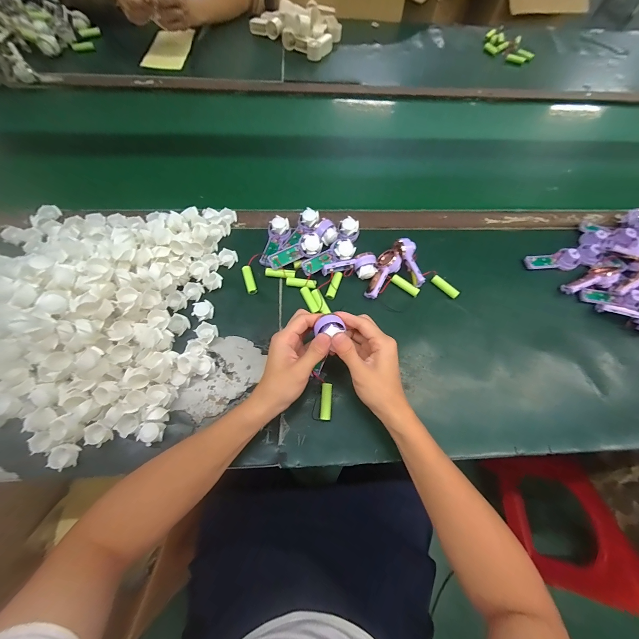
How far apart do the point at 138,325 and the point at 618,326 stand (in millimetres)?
775

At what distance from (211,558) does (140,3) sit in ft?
3.771

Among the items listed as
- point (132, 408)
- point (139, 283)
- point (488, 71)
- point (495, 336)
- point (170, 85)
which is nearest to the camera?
point (132, 408)

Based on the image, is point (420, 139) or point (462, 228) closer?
point (462, 228)

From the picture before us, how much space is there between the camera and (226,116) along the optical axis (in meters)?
0.895

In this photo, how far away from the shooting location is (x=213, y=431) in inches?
13.10

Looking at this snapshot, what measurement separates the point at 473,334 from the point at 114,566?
531 millimetres

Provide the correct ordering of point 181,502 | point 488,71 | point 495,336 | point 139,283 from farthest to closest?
point 488,71 > point 495,336 > point 139,283 > point 181,502

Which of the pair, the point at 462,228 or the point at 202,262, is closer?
the point at 202,262

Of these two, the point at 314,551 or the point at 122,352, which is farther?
the point at 314,551

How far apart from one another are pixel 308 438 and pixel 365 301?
23.4 centimetres

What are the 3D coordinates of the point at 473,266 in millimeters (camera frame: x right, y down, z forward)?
(287, -99, 529)

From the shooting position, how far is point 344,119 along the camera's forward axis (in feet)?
2.481

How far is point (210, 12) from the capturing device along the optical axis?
776 millimetres

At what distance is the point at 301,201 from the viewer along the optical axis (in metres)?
0.960

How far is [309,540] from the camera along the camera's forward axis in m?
0.486

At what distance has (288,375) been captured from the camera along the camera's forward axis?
329 mm

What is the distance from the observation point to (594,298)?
1.639ft

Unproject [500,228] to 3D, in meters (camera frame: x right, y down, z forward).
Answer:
(0.354, -0.179, 0.558)

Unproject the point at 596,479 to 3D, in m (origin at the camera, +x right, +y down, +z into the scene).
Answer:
(0.587, 0.338, 0.603)

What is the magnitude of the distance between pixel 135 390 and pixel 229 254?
0.250 m

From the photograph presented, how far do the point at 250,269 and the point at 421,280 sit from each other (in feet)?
0.938

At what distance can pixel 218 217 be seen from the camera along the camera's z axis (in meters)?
0.491
